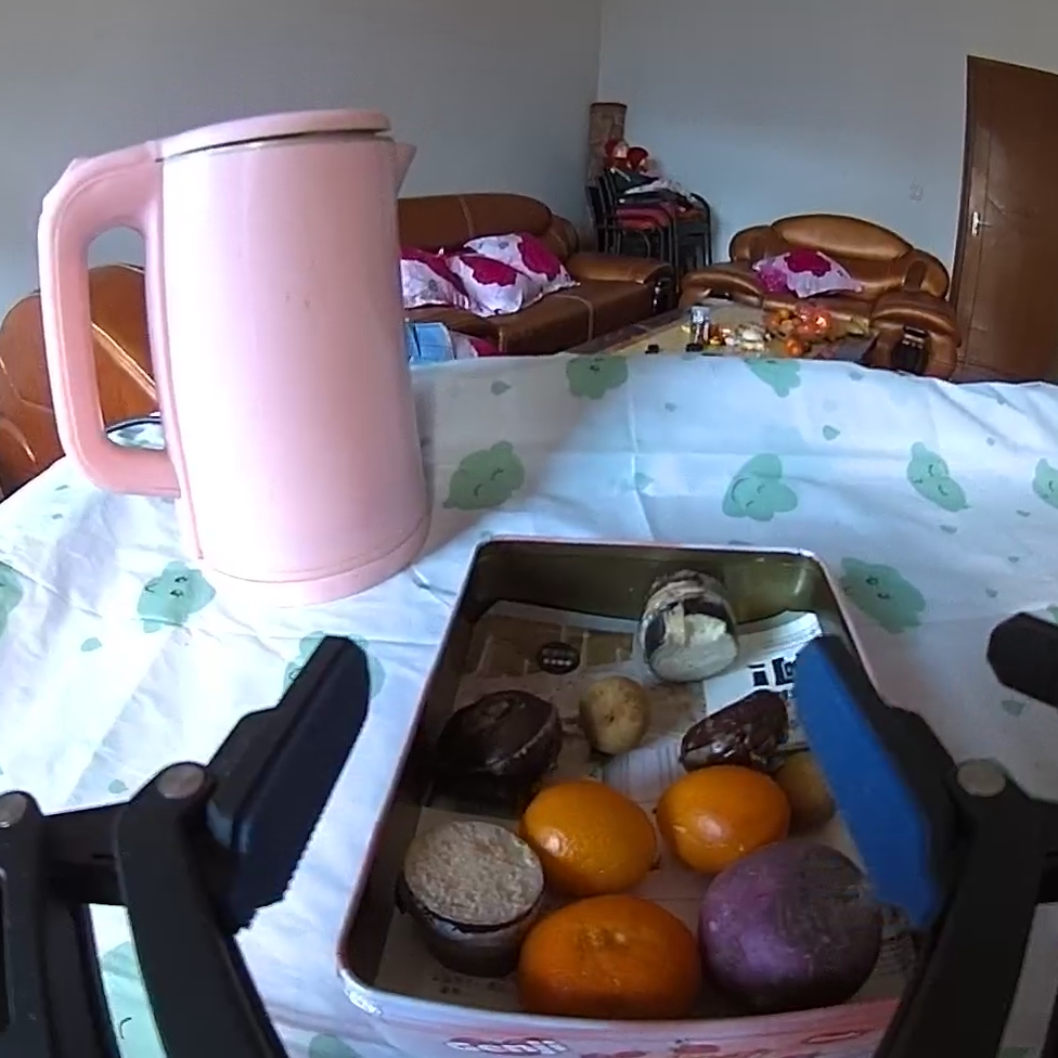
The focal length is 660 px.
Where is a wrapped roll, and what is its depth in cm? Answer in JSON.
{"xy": [685, 629], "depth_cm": 24.3}
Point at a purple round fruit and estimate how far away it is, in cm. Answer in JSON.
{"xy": [787, 921], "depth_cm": 12.2}
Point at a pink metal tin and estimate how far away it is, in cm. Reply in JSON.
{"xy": [441, 684], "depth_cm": 21.0}
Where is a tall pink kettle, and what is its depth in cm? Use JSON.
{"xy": [283, 347], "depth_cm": 26.3}
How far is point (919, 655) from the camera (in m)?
0.272
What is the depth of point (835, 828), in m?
0.190
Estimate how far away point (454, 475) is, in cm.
41.7
